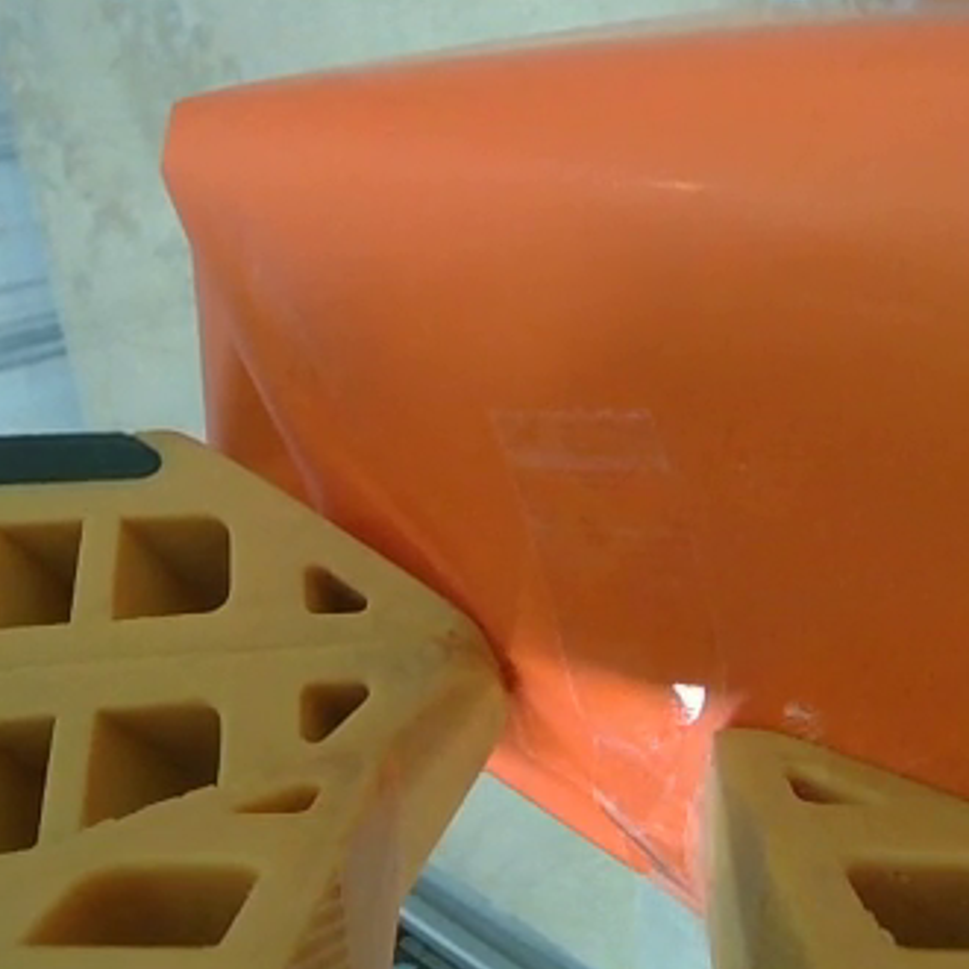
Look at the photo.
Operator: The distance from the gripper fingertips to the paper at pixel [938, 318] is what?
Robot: ~52 mm
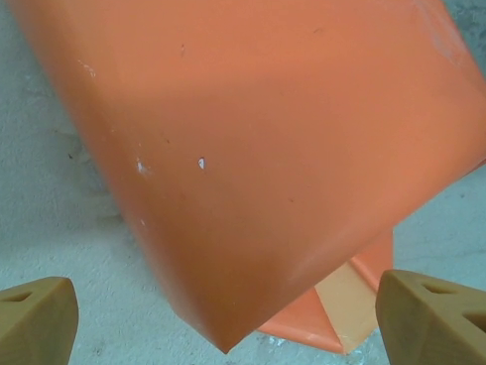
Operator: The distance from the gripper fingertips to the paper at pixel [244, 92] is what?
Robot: ~59 mm
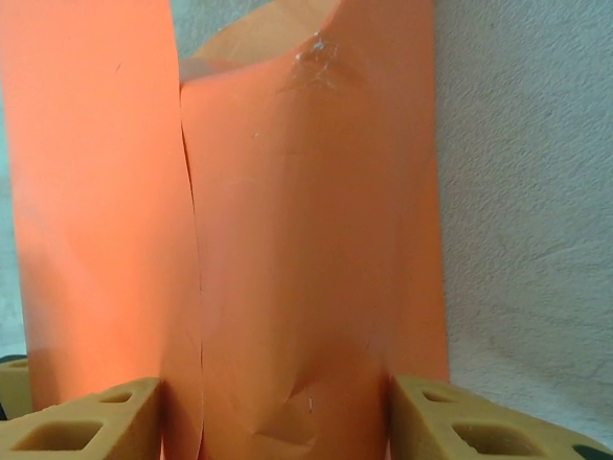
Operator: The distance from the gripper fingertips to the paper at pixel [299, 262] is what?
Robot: ~40 mm
